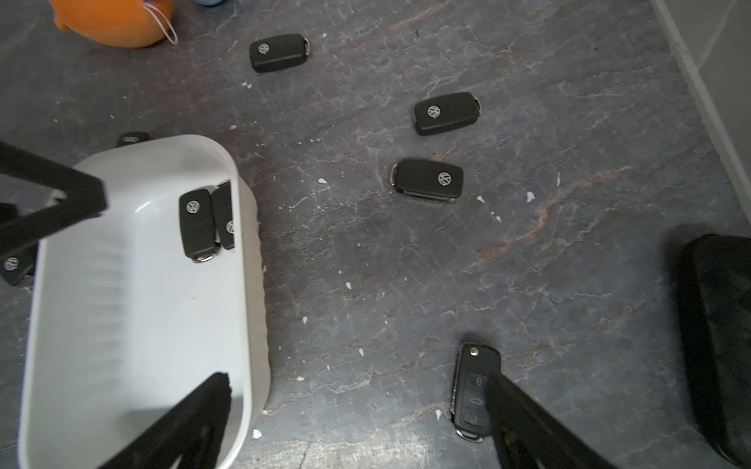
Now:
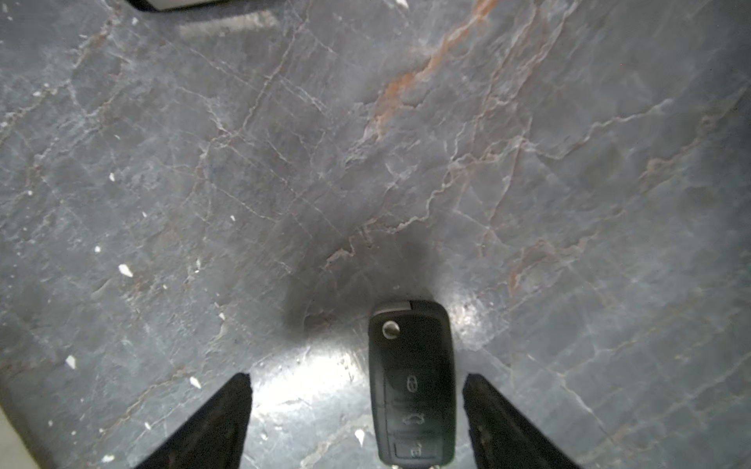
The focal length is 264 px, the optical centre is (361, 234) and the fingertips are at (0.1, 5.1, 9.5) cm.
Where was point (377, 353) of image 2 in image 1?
[464, 361]
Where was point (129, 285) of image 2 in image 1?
[347, 292]
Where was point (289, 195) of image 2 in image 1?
[433, 278]
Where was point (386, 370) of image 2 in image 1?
[467, 371]
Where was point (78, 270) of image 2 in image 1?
[327, 278]
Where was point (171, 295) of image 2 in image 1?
[365, 304]
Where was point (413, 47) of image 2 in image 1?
[500, 237]
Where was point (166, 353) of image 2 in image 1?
[352, 331]
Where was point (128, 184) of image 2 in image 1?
[364, 249]
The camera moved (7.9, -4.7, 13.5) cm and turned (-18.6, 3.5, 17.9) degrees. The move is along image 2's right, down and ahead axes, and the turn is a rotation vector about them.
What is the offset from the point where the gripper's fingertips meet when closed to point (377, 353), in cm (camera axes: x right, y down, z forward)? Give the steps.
In image 1: (464, 361)
Lens distortion: small, but non-square pixels can throw off triangulation
Depth by eye ≈ 10.0 cm
Right of the camera ≈ 0.6 cm
Down from the camera ≈ 4.2 cm
Offset = (right, down, depth) − fingertips = (0.6, 4.2, 10.0) − (0.1, 5.1, 9.5) = (0.5, -0.9, 0.5) cm
If I closed now, would that point be between the fingertips? maybe
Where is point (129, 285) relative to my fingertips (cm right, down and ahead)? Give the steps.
In image 1: (347, 292)
Lens distortion: small
With the camera's turn undone = (347, 292) rotated by (18.6, -3.5, -17.9) degrees = (336, 211)
Shift in x = 336 − 129 = 207 px
Pixels from centre = 336 − 361 = -25 px
Depth = (focal length × move right − pixels from centre × move ahead) / shift = (264 × 7.9 − (-25) × 13.5) / 207 = (2085.6 − (-337.5)) / 207 = 2423.1 / 207 = 11.7 cm
Right of the camera ≈ -10.3 cm
Down from the camera ≈ 2.1 cm
Offset = (right, down, depth) − fingertips = (-10.3, 2.1, 11.7) − (0.1, 5.1, 9.5) = (-10.4, -3.0, 2.2) cm
If I closed now, would that point be between the fingertips? no
